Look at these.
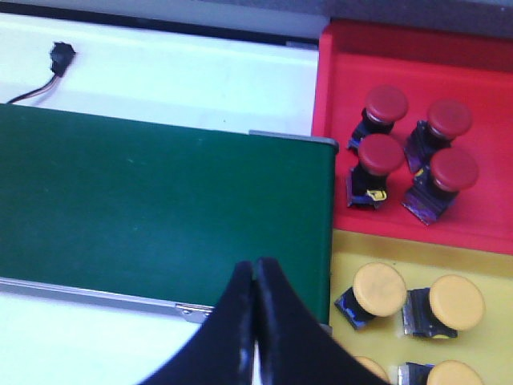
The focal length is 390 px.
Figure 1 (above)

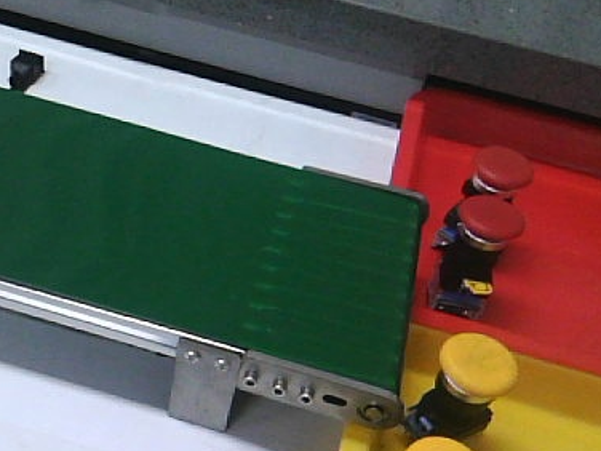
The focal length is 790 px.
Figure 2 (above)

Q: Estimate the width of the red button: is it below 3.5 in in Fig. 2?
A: yep
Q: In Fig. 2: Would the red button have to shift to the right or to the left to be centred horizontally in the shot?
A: left
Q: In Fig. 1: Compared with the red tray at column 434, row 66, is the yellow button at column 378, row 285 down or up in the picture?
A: down
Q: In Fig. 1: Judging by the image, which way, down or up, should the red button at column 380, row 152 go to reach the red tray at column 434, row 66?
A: up
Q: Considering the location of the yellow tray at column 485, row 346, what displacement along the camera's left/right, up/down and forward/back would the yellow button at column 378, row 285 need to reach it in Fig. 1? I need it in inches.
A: right by 4.2 / down by 2.6 / forward by 2.1
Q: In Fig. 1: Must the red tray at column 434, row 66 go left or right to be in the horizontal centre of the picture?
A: left
